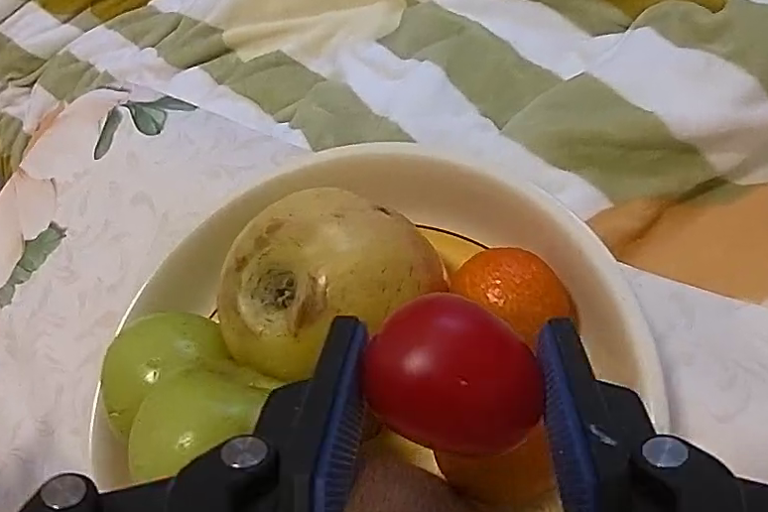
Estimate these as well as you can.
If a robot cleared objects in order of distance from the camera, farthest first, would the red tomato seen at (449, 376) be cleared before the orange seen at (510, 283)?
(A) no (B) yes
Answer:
(A)
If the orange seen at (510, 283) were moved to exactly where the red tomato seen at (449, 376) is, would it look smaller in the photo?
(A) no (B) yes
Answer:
(A)
